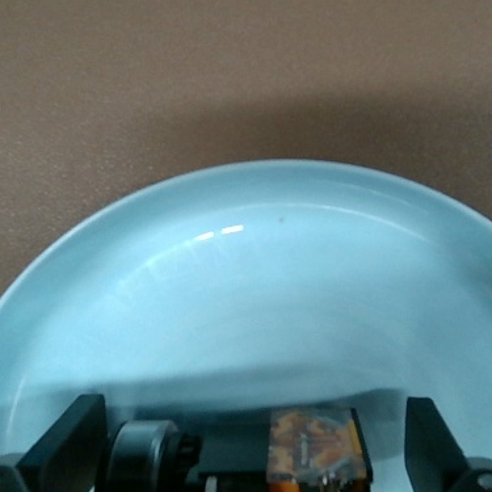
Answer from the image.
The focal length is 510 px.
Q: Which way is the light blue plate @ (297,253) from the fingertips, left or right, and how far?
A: Right: 13 mm
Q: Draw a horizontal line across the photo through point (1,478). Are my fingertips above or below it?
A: Above
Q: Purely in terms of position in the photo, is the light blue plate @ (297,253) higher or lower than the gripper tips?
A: Higher
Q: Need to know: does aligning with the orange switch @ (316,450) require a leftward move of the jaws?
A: No
